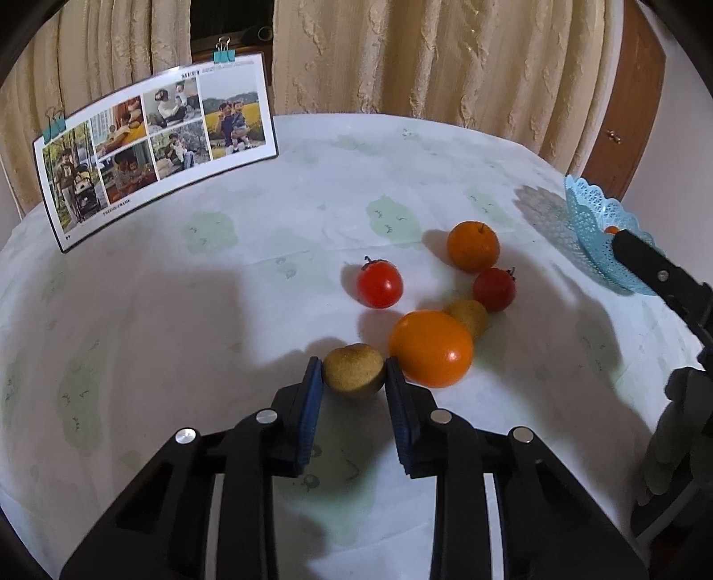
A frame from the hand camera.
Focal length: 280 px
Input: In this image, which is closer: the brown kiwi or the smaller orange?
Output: The brown kiwi.
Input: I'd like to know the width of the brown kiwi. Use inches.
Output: 1.0 in.
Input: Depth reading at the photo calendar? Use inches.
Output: 8.0 in.
